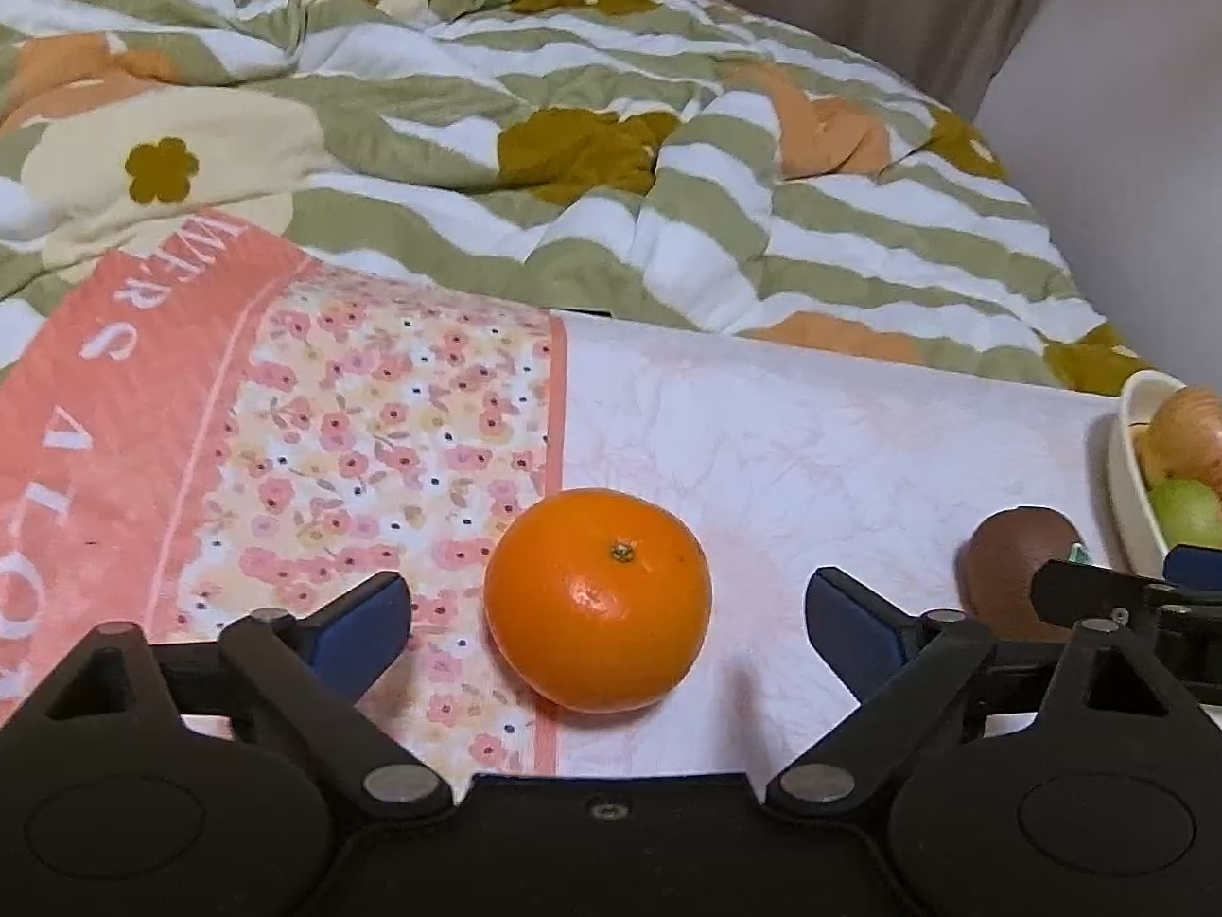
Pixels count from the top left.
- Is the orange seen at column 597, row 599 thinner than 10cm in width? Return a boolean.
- true
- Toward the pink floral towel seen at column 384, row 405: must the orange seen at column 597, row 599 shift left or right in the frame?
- left
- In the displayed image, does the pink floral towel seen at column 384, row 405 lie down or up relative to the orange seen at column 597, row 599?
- up
